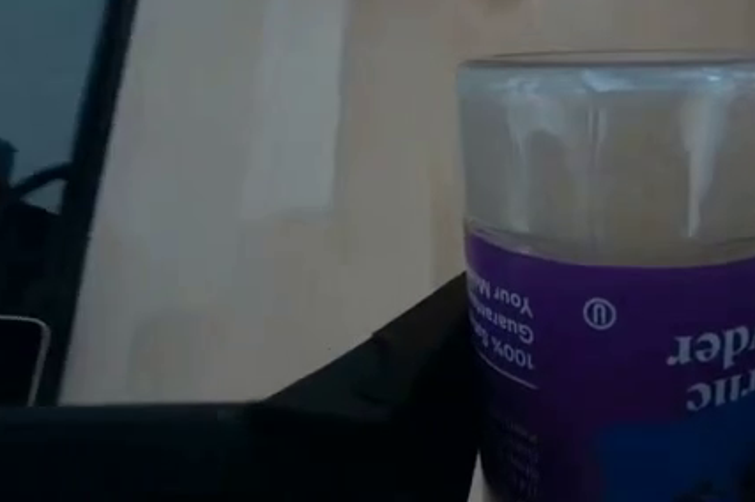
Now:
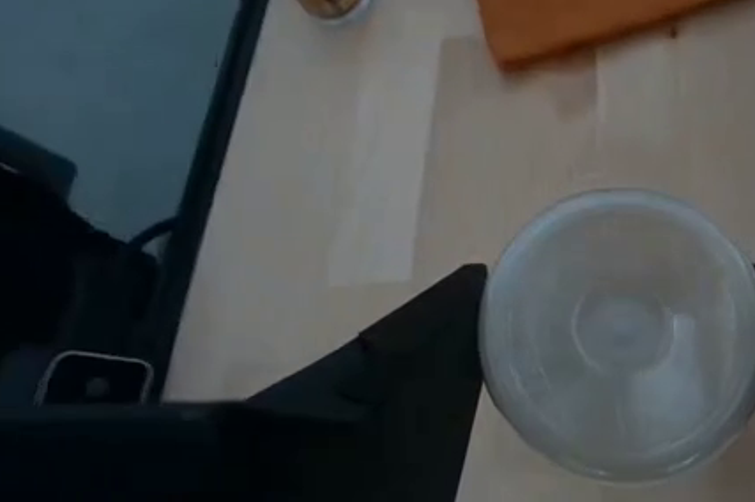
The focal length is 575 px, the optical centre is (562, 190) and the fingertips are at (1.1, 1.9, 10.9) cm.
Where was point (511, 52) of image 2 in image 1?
out of view
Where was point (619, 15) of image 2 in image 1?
out of view
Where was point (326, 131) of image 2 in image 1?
[230, 49]
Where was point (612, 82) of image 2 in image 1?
out of view
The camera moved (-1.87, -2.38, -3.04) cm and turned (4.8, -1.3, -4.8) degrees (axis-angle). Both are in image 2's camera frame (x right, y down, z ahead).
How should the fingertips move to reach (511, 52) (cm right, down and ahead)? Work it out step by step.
In image 1: out of view, so can't triangulate
Depth by eye ~ 28.9 cm
Right of the camera = (x - centre x) * depth / focal length = (511 - 562) * 28.9 / 575 = -2.6 cm
Down from the camera = (y - centre y) * depth / focal length = (52 - 190) * 28.9 / 575 = -6.9 cm
From the fingertips = (right, down, depth) - fingertips = (-2.6, -6.9, 28.9) - (1.1, 1.9, 10.9) = (-3.7, -8.8, 18.0) cm
Would closing now pinch that exact spot? no
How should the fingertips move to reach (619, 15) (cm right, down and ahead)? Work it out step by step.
In image 1: out of view, so can't triangulate
Depth by eye ~ 28.6 cm
Right of the camera = (x - centre x) * depth / focal length = (619 - 562) * 28.6 / 575 = 2.8 cm
Down from the camera = (y - centre y) * depth / focal length = (15 - 190) * 28.6 / 575 = -8.7 cm
From the fingertips = (right, down, depth) - fingertips = (2.8, -8.7, 28.6) - (1.1, 1.9, 10.9) = (1.7, -10.6, 17.7) cm
Would closing now pinch that exact spot? no
